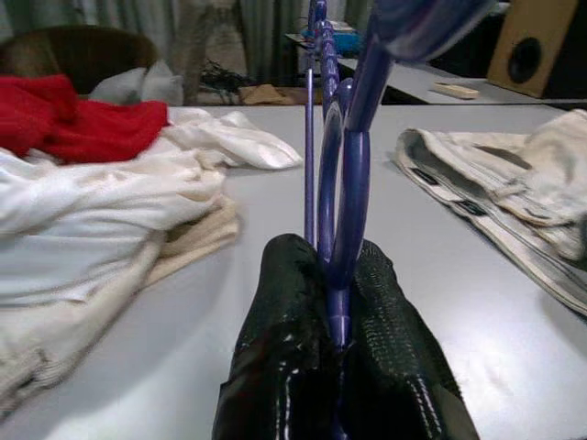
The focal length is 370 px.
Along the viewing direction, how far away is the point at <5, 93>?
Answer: 30.4 centimetres.
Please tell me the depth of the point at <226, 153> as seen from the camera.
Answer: Close to 46.4 centimetres.
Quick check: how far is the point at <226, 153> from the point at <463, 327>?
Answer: Best guess: 32.8 centimetres.
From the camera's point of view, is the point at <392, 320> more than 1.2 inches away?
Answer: Yes.
